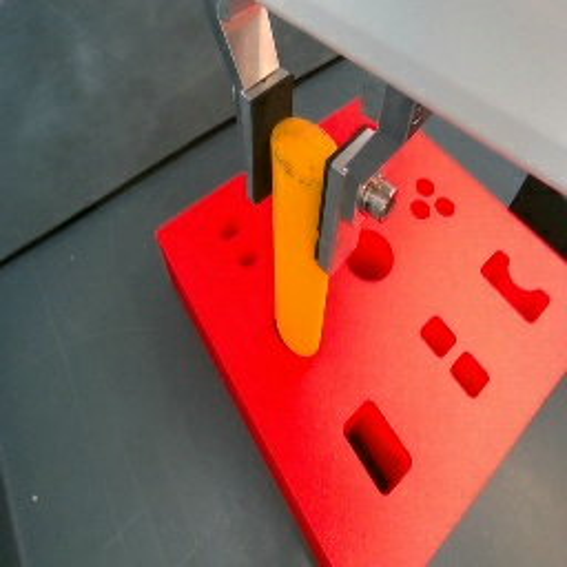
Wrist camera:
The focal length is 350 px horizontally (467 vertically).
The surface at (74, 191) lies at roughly 32.1 cm from the camera.
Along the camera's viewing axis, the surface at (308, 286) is 17.0 cm out.
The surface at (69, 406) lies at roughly 25.3 cm from the camera.
